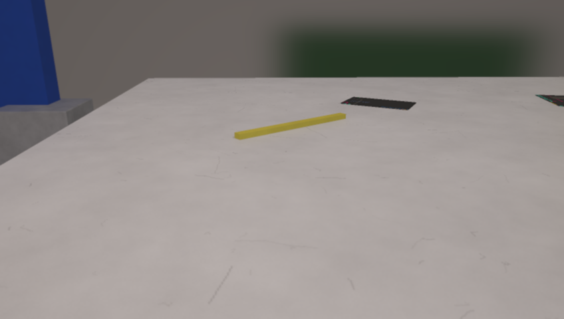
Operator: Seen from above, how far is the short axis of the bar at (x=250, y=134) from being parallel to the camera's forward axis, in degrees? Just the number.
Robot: 39
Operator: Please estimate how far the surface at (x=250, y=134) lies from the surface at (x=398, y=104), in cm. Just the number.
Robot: 24
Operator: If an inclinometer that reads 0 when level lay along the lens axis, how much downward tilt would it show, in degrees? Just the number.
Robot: 18
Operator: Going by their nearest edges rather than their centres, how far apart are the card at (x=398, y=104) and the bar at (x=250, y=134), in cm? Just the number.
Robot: 8
